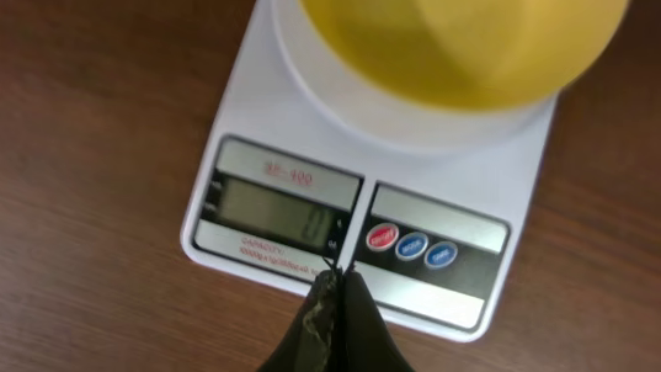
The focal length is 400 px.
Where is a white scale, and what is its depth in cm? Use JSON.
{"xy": [331, 182], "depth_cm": 18.6}
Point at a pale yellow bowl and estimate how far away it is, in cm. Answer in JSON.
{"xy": [468, 14], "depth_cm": 17.6}
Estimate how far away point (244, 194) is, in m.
0.185
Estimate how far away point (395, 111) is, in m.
0.174
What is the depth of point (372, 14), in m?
0.173
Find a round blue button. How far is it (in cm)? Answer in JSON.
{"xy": [411, 246], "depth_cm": 18.7}
